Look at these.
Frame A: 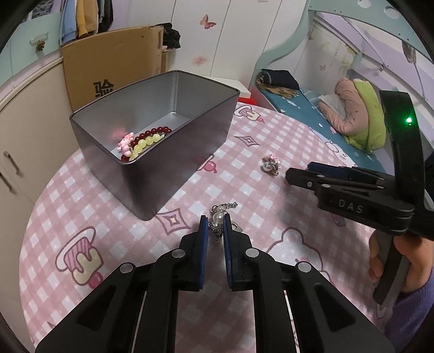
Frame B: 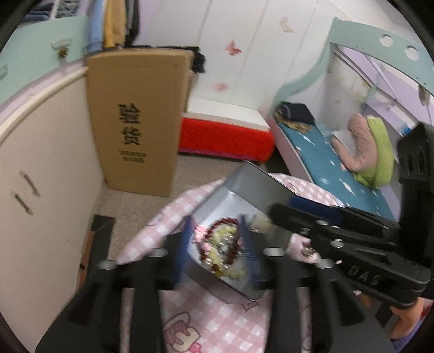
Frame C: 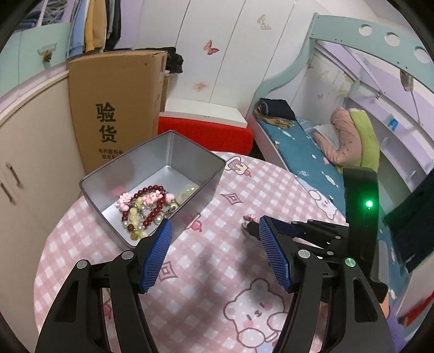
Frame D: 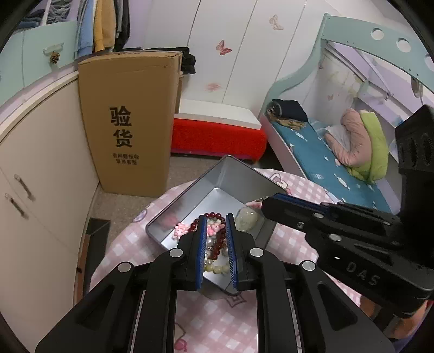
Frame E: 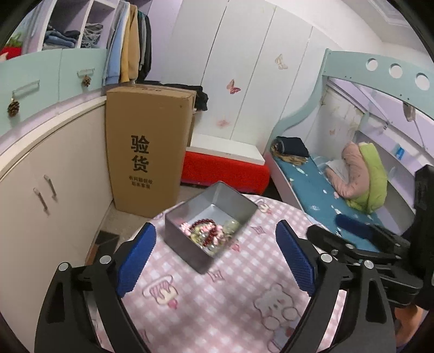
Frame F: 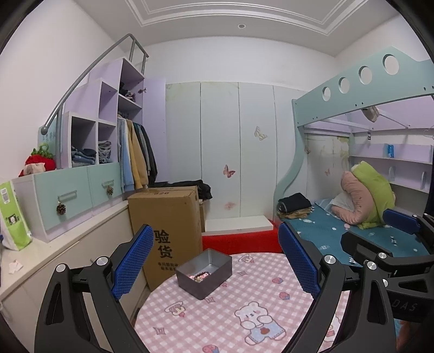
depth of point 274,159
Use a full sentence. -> The camera depth at point 274,159 is 170.3 cm.
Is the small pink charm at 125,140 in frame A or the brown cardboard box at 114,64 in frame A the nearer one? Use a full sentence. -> Of the small pink charm at 125,140 in frame A and the brown cardboard box at 114,64 in frame A, the one in front from the camera's view is the small pink charm.
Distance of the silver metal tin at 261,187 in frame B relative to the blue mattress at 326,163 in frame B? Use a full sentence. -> Taking depth into account, the blue mattress at 326,163 in frame B and the silver metal tin at 261,187 in frame B are 112.7 cm apart.
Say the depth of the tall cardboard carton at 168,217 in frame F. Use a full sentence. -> The depth of the tall cardboard carton at 168,217 in frame F is 101.2 cm.
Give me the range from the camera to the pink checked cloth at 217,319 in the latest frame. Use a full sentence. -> The distance between the lens and the pink checked cloth at 217,319 in the latest frame is 28.5 cm.
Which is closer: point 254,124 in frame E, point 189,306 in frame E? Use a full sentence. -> Comparing how far point 254,124 in frame E and point 189,306 in frame E are from the camera, the nearer is point 189,306 in frame E.
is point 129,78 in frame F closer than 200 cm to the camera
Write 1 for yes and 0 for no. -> 1
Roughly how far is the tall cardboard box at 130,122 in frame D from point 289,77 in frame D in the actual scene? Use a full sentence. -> A string stretched from the tall cardboard box at 130,122 in frame D to point 289,77 in frame D would measure 134.9 cm.
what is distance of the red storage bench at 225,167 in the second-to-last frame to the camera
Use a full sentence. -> The red storage bench at 225,167 in the second-to-last frame sits 134.2 cm from the camera.
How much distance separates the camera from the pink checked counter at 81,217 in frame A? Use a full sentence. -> Along the camera's viewing axis, the pink checked counter at 81,217 in frame A is 11.3 cm out.
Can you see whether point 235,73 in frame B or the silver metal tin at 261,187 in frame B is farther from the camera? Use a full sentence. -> From the camera's viewpoint, the farther of point 235,73 in frame B and the silver metal tin at 261,187 in frame B is point 235,73 in frame B.
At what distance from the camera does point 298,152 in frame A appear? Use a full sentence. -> From the lens, point 298,152 in frame A is about 22.8 cm away.
